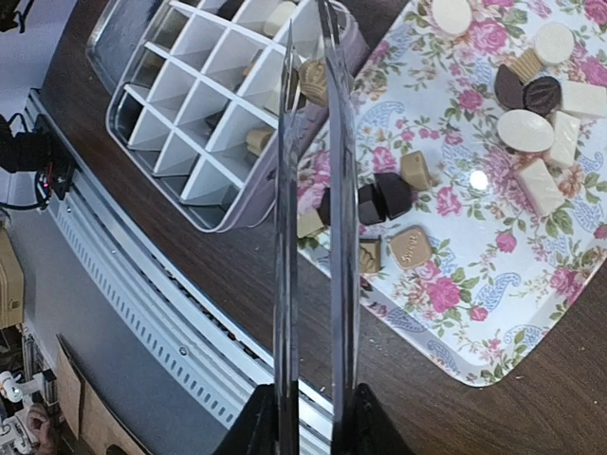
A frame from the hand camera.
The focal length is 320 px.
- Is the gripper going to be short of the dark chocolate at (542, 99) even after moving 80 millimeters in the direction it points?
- yes
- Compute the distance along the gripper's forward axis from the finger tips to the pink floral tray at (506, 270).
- Close to 10.0 centimeters.
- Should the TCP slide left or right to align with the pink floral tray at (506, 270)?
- The pink floral tray at (506, 270)? right.
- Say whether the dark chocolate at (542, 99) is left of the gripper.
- no
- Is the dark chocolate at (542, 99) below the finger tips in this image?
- No.
